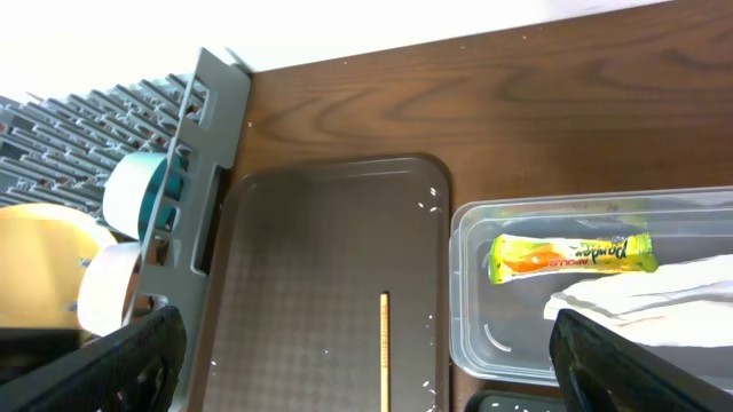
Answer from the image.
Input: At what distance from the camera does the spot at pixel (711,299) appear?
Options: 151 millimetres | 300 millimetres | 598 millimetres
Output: 300 millimetres
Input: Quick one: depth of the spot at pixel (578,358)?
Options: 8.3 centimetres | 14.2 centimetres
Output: 8.3 centimetres
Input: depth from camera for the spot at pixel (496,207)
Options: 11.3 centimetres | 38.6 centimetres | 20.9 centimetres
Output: 38.6 centimetres
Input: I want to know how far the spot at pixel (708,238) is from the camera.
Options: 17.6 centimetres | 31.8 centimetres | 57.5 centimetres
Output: 31.8 centimetres
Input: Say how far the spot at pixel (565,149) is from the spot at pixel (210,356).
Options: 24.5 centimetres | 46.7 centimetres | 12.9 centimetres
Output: 46.7 centimetres
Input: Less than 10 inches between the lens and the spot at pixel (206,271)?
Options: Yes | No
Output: No
